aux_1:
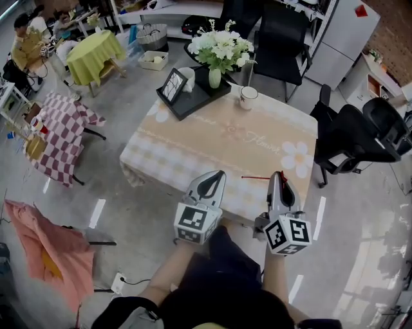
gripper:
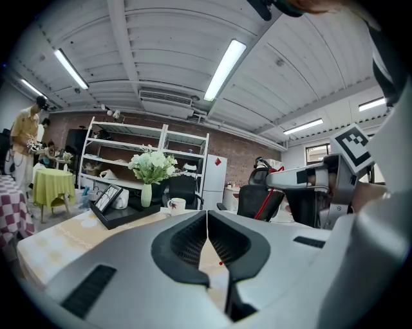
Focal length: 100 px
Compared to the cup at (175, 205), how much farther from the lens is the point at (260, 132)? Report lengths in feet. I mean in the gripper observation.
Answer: About 8.3 feet
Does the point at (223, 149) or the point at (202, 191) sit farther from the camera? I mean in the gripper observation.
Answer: The point at (223, 149)
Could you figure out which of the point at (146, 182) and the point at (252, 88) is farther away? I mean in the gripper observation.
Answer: The point at (252, 88)
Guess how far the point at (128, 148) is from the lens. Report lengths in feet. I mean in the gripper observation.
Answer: About 6.6 feet
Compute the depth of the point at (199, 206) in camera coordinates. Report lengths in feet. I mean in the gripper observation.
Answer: About 6.7 feet
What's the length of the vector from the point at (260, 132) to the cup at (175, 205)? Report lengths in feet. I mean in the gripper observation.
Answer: About 11.5 feet
